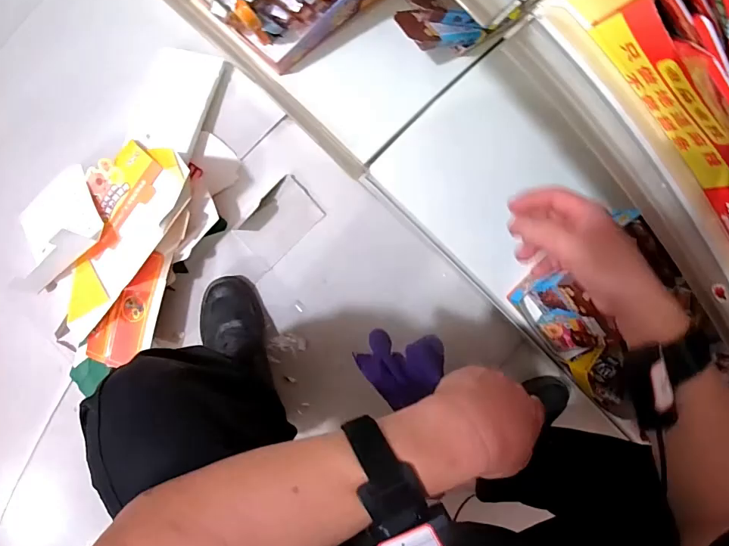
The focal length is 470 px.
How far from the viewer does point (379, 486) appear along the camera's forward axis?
24.4 cm

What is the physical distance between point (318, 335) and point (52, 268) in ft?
1.53

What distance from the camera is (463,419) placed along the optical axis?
280 millimetres

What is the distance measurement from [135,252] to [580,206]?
25.21 inches

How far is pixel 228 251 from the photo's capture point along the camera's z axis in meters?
0.76

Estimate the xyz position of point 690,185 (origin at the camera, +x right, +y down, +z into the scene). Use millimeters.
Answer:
(212, -61, 249)

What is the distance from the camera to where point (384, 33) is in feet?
1.97

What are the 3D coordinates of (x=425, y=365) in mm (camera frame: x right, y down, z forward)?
(53, 81, 400)

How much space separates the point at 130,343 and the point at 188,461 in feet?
1.64

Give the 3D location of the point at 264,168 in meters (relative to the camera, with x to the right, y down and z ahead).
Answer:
(-0.171, -0.175, 0.761)

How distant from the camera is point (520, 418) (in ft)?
1.02

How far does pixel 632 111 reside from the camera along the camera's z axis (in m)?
0.24

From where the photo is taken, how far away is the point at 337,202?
31.14 inches

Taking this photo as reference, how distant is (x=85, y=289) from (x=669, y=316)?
803 mm

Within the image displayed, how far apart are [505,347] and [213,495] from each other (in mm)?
709

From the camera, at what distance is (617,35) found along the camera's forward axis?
21.7cm

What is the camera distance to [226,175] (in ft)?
2.44

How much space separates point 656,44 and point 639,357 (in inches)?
8.72
